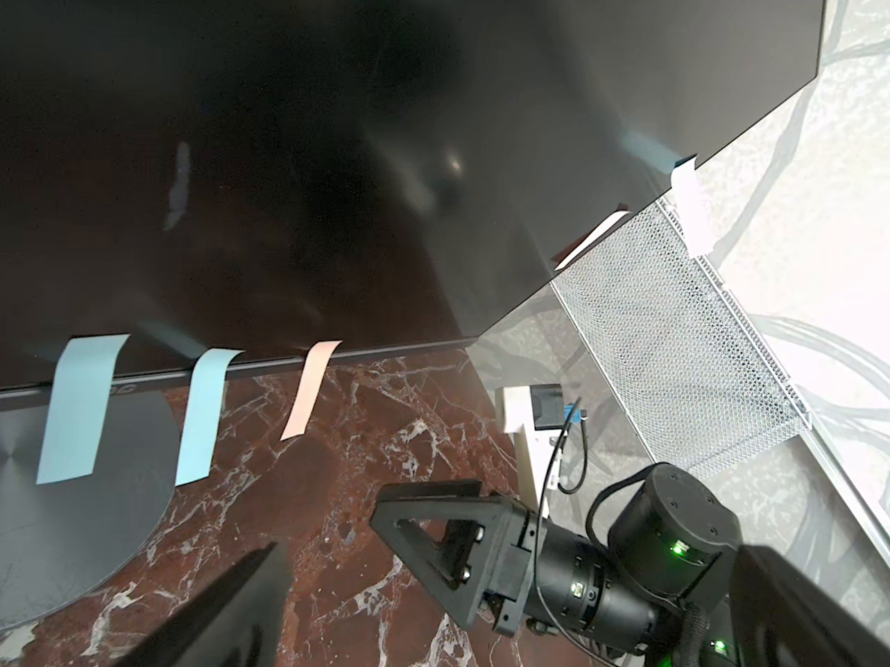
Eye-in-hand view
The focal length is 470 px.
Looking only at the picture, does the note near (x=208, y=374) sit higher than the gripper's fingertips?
yes
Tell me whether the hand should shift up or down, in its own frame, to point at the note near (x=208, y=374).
down
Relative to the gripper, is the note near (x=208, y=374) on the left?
yes
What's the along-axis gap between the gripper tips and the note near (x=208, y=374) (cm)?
14.9 cm
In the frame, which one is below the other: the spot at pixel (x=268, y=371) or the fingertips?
the fingertips
